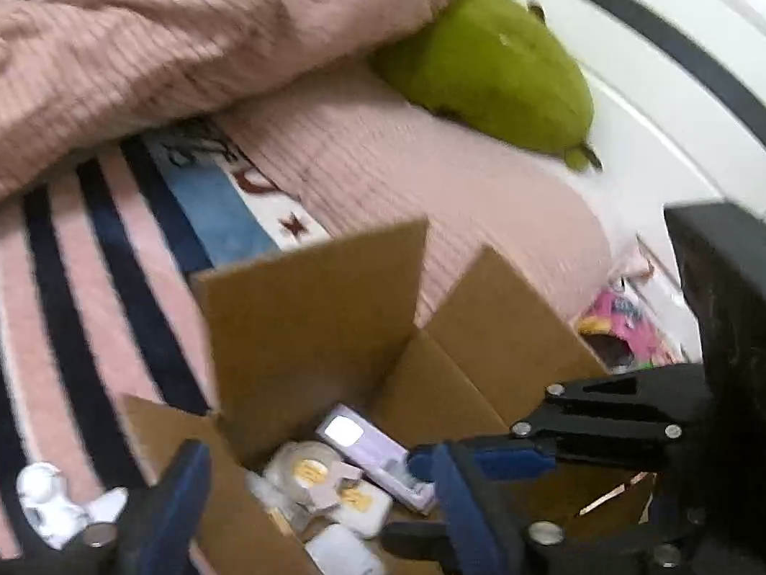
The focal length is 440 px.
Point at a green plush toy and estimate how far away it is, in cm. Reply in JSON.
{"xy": [490, 75], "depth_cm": 46.8}
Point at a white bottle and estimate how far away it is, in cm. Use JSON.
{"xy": [345, 557], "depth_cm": 24.6}
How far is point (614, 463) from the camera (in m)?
0.136
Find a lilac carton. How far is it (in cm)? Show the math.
Pixel: (375, 449)
Endpoints: (367, 476), (395, 441)
Span in pixels = √((395 - 367)² + (476 - 441)²) = 45 px
Physical span ≈ 2.9 cm
Depth = focal length · physical span / span in pixels = 440 · 2.9 / 45 = 28.4 cm
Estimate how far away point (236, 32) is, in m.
0.336
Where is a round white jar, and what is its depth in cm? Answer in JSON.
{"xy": [311, 470], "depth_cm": 27.2}
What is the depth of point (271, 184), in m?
0.479
